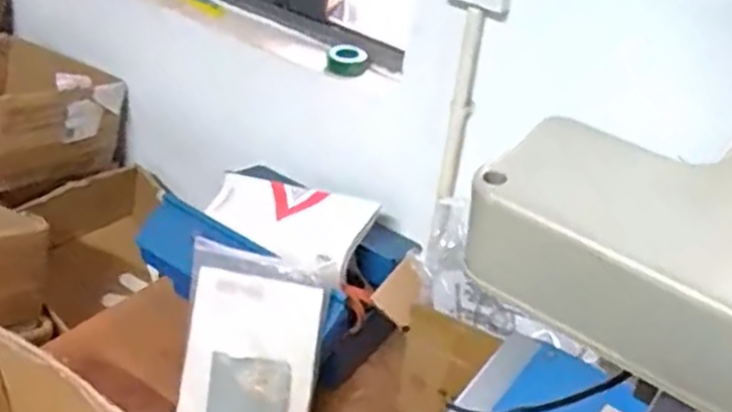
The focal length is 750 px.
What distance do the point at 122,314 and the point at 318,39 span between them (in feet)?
1.834

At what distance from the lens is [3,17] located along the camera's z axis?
5.229 ft

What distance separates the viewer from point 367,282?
1107 mm

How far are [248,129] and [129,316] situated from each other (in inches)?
22.26

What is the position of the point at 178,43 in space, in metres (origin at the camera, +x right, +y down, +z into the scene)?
(-0.381, -0.330, 1.543)

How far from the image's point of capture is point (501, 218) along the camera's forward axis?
185 millimetres

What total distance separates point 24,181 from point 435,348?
0.836m

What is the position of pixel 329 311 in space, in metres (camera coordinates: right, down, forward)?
(-0.048, 0.141, 0.992)

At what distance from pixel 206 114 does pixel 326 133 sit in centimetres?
32.4

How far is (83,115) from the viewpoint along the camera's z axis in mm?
1379

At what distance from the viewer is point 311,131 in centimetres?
150.9

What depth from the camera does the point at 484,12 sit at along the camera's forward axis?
926 mm

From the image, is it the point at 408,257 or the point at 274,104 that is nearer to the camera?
the point at 408,257

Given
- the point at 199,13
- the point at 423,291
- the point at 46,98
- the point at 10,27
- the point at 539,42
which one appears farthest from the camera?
the point at 10,27

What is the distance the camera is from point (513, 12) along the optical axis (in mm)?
911

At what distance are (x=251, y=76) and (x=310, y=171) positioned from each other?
0.230 m

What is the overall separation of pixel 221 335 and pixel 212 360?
0.034 meters

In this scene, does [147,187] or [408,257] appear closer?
[408,257]

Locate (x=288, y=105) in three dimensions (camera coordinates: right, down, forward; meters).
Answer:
(-0.153, -0.199, 1.491)

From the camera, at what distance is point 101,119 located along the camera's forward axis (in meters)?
1.432

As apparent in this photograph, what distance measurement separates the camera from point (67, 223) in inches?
57.79

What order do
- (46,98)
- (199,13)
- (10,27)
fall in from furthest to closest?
(10,27)
(199,13)
(46,98)

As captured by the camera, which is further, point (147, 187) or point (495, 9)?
point (147, 187)
